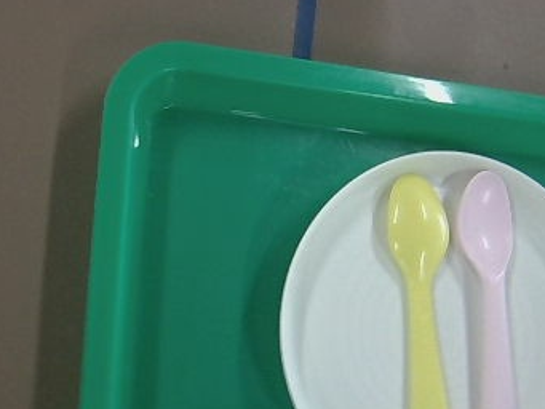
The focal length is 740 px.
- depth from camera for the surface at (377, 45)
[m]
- 0.409 m
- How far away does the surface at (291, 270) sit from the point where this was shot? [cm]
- 36.2 cm
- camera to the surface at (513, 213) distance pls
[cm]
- 40.1 cm
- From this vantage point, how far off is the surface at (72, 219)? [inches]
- 13.7 in
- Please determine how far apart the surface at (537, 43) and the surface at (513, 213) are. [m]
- 0.107 m
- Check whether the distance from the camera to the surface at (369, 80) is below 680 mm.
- yep
